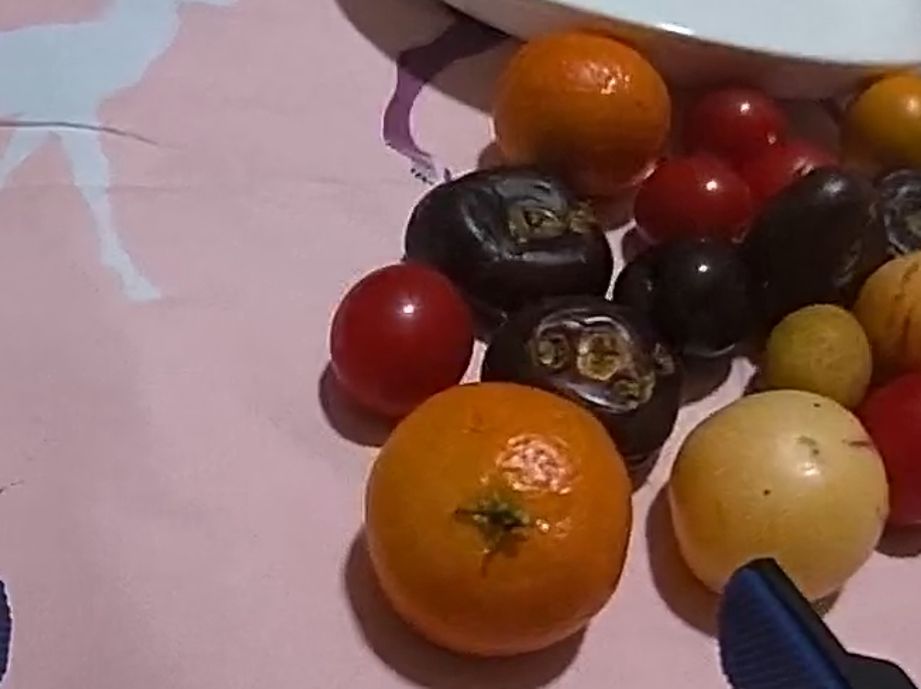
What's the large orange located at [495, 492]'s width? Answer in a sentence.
The width across the large orange located at [495, 492] works out to 0.042 meters.
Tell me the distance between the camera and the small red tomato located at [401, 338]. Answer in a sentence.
The camera sees the small red tomato located at [401, 338] at a depth of 0.168 meters.
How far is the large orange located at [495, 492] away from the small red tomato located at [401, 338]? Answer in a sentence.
From the large orange located at [495, 492] to the small red tomato located at [401, 338] it is 0.048 meters.
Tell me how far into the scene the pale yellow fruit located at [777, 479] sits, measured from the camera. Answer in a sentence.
The distance from the camera to the pale yellow fruit located at [777, 479] is 0.136 meters.
